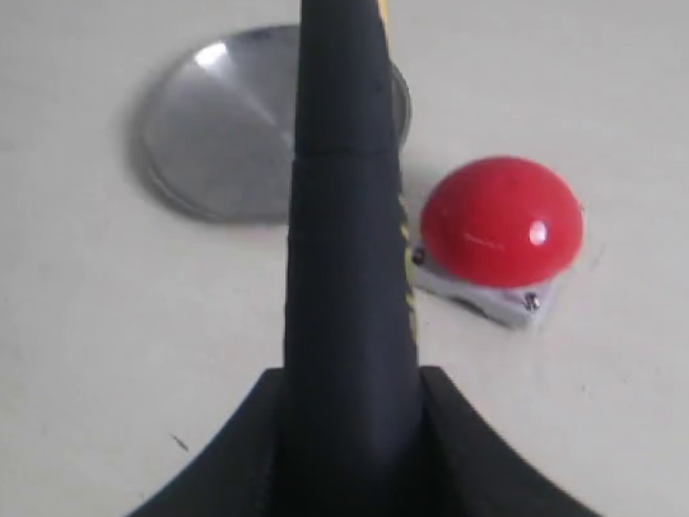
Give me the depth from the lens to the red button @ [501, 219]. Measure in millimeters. roughly 341 millimeters
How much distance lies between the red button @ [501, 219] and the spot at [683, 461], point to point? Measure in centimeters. roughly 15.6 centimeters
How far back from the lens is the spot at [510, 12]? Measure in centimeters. roughly 52.7 centimeters
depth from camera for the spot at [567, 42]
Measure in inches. roughly 19.8 inches
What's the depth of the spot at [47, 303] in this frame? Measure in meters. roughly 0.418 meters
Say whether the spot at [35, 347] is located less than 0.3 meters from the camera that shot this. no
